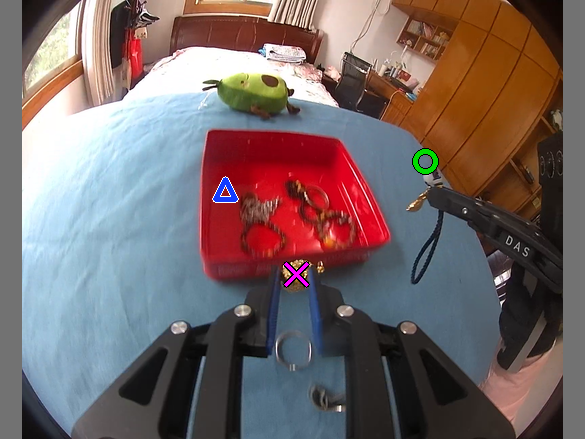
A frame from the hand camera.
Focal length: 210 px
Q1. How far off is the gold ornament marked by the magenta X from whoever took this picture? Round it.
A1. Roughly 13 cm.

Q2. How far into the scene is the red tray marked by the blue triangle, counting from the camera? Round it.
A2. Close to 33 cm.

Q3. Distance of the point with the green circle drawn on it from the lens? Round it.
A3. The camera is 65 cm from the point with the green circle drawn on it.

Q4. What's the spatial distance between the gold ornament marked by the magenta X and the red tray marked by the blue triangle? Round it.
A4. About 25 cm, straight-line.

